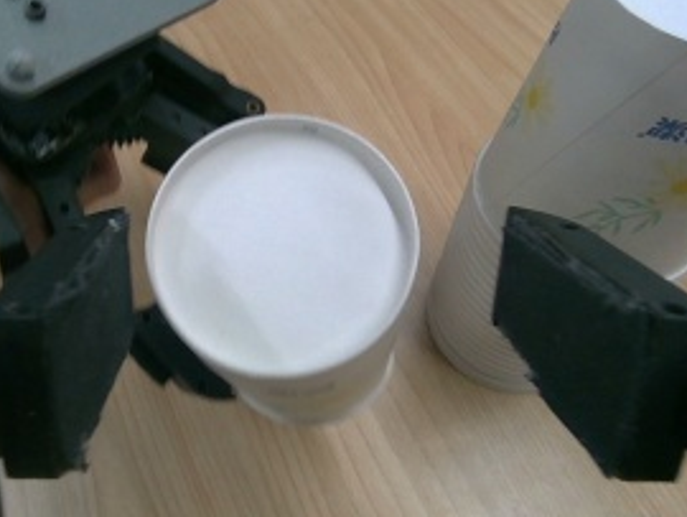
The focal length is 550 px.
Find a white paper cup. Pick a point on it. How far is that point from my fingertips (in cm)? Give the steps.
Where the fingertips would meet: at (309, 253), depth ~ 11.2 cm
White paper cup: at (283, 235), depth ~ 12.3 cm
Ahead = object depth - fingertip depth = 12.3 - 11.2 = 1.1 cm
Right of the fingertips ~ -0.5 cm
Down from the fingertips ~ -0.3 cm
Straight-line distance = sqrt(ahead**2 + right**2 + down**2) = sqrt(1.1**2 + (-0.5)**2 + (-0.3)**2) = 1.2 cm
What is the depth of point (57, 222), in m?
0.167
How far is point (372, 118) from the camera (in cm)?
34.1
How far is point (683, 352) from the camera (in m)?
0.065
